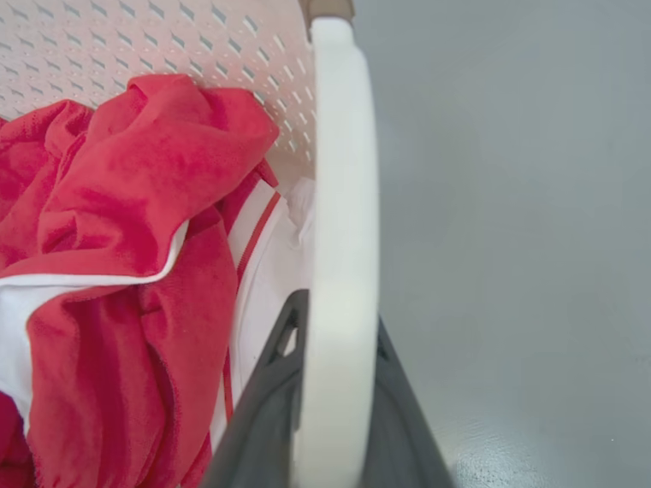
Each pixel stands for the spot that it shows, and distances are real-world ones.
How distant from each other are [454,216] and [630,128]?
9.1 cm

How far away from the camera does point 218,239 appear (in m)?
0.156

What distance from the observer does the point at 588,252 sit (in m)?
0.189

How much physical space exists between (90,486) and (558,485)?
0.611 ft

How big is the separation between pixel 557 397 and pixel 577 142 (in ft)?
0.385

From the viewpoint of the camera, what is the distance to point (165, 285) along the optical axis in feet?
0.470

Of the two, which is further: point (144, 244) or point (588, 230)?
point (588, 230)

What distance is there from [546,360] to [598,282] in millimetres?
41

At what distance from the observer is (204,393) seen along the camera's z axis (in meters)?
0.153

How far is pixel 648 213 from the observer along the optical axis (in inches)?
7.28

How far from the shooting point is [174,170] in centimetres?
13.8

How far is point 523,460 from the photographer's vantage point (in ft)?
0.619

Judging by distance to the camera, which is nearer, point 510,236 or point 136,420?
point 136,420

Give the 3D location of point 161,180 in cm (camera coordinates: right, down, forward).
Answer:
(-5.4, -2.1, 13.7)

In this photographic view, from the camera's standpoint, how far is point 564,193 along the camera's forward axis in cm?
19.3

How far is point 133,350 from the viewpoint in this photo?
0.483 feet

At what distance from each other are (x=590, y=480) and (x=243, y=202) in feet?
0.615

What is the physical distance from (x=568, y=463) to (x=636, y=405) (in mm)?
38

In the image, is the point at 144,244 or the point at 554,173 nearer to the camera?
the point at 144,244

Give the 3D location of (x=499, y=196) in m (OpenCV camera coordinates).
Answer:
(0.082, -0.023, 0.199)

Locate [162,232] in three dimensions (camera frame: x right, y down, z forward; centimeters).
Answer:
(-5.3, -0.4, 13.6)
